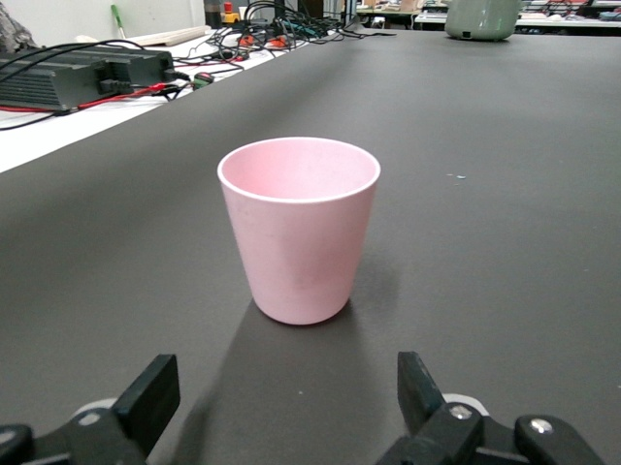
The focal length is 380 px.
So how far away from us is point x=597, y=439 in this picture?
(1) 15.0 centimeters (2) 31.0 centimeters (3) 64.1 centimeters
(1) 15.0 centimeters
Let me know whether point x=584, y=209 is farther from the camera than 70 centimeters.
(1) No (2) Yes
(1) No
At what distance from the camera does point x=266, y=398 appear?
(1) 68.0 centimeters (2) 8.1 centimeters (3) 16.5 centimeters (4) 33.5 centimeters
(3) 16.5 centimeters
Which one is less deep in the scene, point x=395, y=175 or point x=136, y=418?
(1) point x=395, y=175 (2) point x=136, y=418
(2) point x=136, y=418
